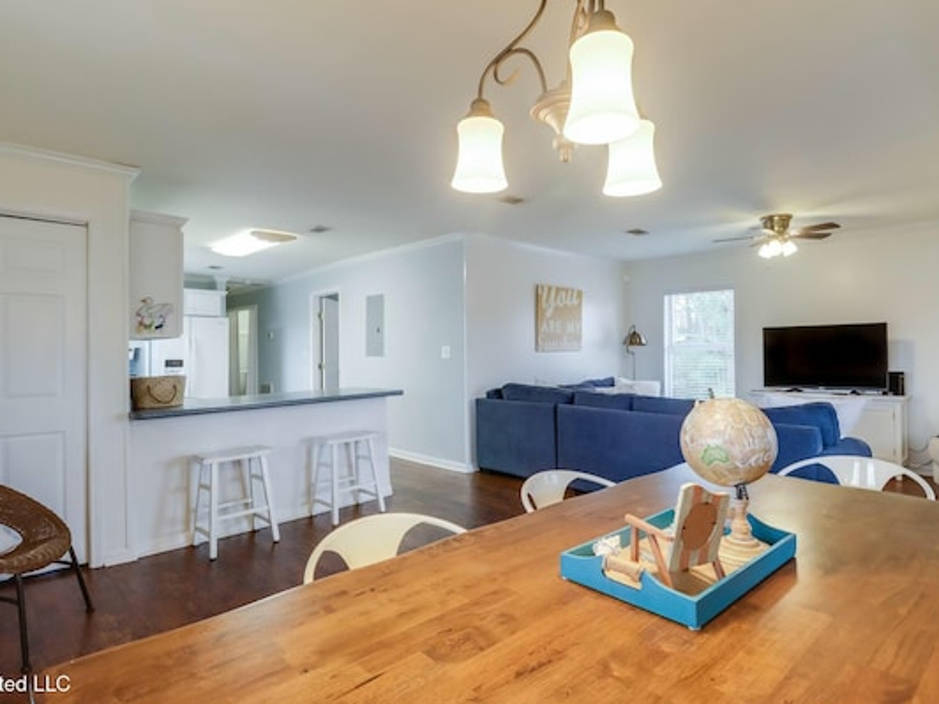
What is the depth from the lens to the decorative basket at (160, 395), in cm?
334.4
